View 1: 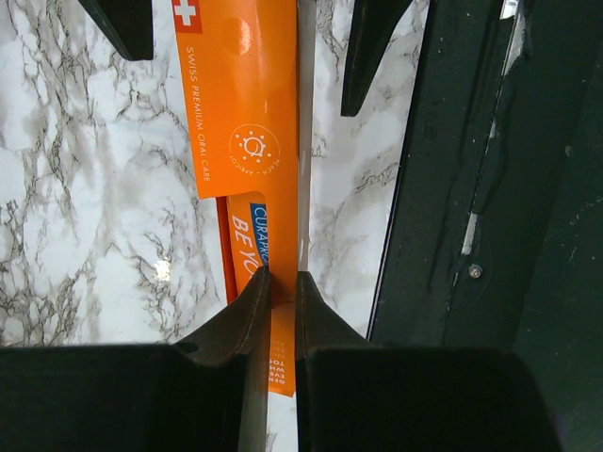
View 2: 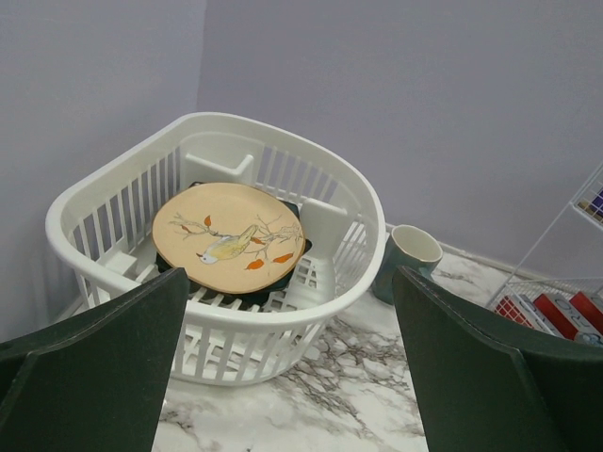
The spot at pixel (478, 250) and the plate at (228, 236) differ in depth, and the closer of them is the plate at (228, 236).
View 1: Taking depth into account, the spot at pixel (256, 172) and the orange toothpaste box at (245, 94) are 0.9 inches apart.
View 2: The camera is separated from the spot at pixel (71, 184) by 16.6 inches.
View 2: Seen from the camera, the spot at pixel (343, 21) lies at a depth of 23.8 inches.
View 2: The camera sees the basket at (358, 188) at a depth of 22.0 inches.
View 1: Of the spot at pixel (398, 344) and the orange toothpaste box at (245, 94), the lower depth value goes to the orange toothpaste box at (245, 94).
